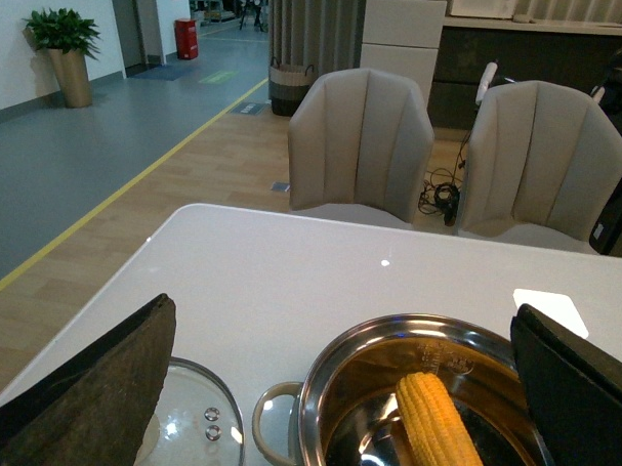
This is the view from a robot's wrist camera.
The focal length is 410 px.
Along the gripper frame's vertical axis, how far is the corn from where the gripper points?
26.1 cm down
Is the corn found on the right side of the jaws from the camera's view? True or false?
True
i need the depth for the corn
34.7 cm
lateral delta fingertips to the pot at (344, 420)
3.0 cm right
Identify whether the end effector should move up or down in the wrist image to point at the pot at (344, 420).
Down
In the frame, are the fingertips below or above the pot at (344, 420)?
Above
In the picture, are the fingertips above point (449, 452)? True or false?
True
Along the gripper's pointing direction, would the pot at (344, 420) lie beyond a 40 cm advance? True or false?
False
